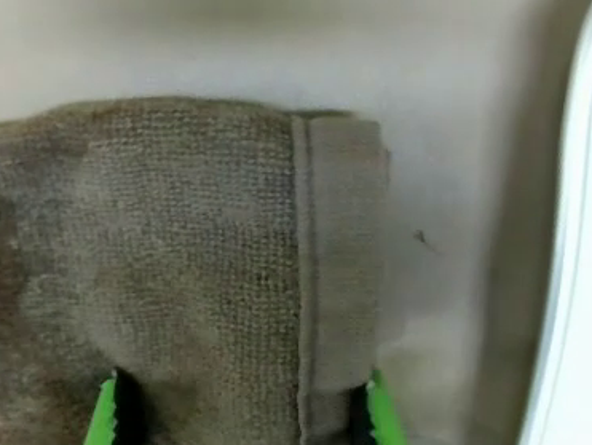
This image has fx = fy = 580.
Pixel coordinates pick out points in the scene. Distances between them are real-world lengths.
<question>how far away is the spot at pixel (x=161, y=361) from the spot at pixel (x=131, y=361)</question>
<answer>8 mm</answer>
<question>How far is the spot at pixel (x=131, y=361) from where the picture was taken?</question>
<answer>139 mm</answer>
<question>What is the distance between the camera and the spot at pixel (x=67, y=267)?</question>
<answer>132 mm</answer>
